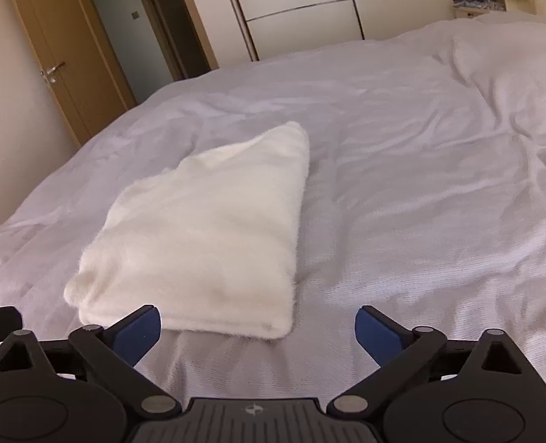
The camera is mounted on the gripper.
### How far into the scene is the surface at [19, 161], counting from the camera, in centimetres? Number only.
145.7

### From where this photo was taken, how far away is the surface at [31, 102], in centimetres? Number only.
154.3

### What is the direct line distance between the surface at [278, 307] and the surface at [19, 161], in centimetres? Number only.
196.8

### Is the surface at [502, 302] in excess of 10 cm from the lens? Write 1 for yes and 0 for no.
1

